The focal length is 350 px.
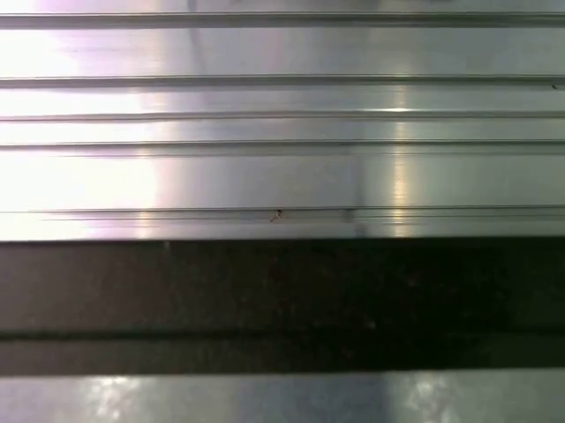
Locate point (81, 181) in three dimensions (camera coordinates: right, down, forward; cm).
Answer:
(-11.9, -2.0, 20.6)

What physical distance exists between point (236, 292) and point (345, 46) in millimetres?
157

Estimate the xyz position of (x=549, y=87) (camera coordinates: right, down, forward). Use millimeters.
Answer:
(159, -76, 206)

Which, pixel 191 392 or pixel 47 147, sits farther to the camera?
pixel 47 147

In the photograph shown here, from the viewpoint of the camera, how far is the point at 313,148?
0.21 metres

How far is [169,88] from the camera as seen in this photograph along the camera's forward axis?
20.4cm

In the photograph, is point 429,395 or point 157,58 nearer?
point 429,395

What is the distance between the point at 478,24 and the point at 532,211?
11.8 centimetres

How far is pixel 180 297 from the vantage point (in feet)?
0.62

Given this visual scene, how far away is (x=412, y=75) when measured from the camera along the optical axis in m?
0.20

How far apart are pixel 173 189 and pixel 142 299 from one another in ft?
0.21

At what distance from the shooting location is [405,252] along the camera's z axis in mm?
194

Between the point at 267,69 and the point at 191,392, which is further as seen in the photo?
the point at 267,69

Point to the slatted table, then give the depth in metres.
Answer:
(282, 176), 0.206 metres

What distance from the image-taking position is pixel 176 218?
202 mm

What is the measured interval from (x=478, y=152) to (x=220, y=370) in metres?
0.19

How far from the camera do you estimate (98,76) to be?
20.4 cm

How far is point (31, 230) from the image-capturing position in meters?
0.20
